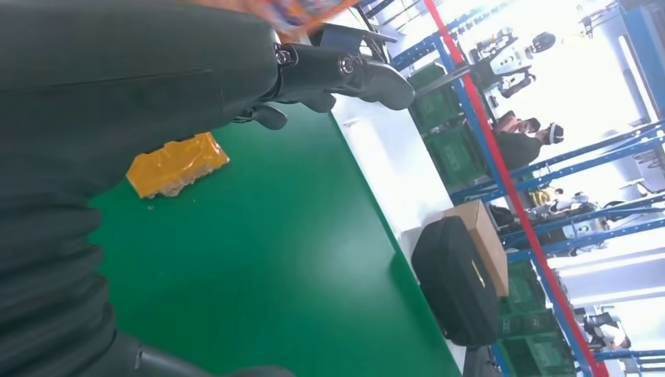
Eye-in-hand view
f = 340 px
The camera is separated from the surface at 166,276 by 32.1cm.
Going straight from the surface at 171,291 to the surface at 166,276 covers 1.6cm.
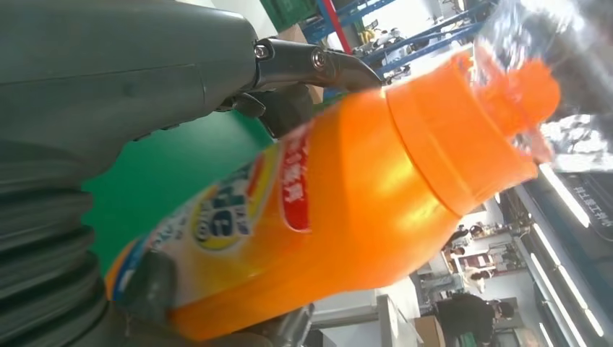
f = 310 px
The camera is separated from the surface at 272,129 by 88.7cm.
